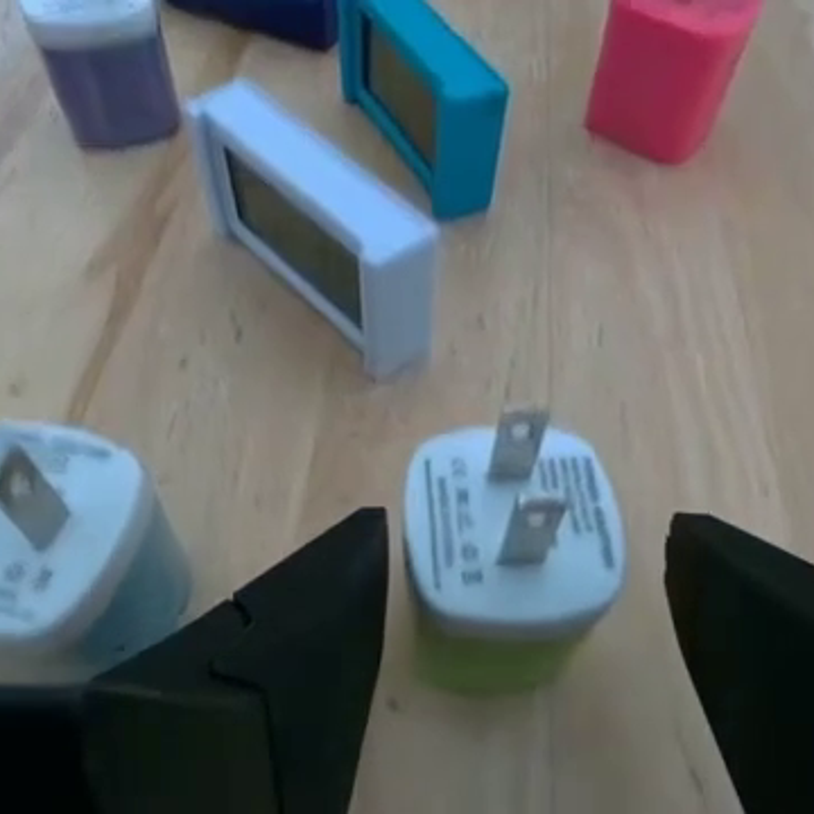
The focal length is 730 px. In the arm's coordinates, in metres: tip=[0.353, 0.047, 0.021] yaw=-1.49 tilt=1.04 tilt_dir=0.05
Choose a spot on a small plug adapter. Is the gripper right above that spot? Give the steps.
Small plug adapter: pixel (527, 586)
Where the gripper would land: (522, 538)
Error right in the picture ≈ -0.001 m
Error up in the picture ≈ -0.012 m
Picture right, in the arm's axes = (cos(yaw), sin(yaw)) = (cos(-1.49), sin(-1.49)) = (0.081, -0.997)
Picture up, in the arm's axes = (-sin(yaw), cos(yaw)) = (0.997, 0.081)
Move = error right × picture right + error up × picture up = -0.001 × (0.081, -0.997) + (-0.012) × (0.997, 0.081) = (-0.012, 0.000) m
New position = tip + move = (0.353, 0.047) + (-0.012, 0.000) = (0.341, 0.047) m
Length of the move = √((-0.012)² + 0.000²) = 0.012 m
Lined up (within 0.02 m)? 0.012 < 0.02, so yes
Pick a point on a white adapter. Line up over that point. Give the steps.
White adapter: pixel (26, 557)
Where the gripper would land: (522, 538)
Error right in the picture ≈ -0.065 m
Error up in the picture ≈ -0.011 m
Picture right, in the arm's axes = (cos(yaw), sin(yaw)) = (cos(-1.49), sin(-1.49)) = (0.081, -0.997)
Picture up, in the arm's axes = (-sin(yaw), cos(yaw)) = (0.997, 0.081)
Move = error right × picture right + error up × picture up = -0.065 × (0.081, -0.997) + (-0.011) × (0.997, 0.081) = (-0.016, 0.064) m
New position = tip + move = (0.353, 0.047) + (-0.016, 0.064) = (0.337, 0.111) m
Length of the move = √((-0.016)² + 0.064²) = 0.066 m
Lined up already (within 0.02 m)? 0.066 ≥ 0.02, so no
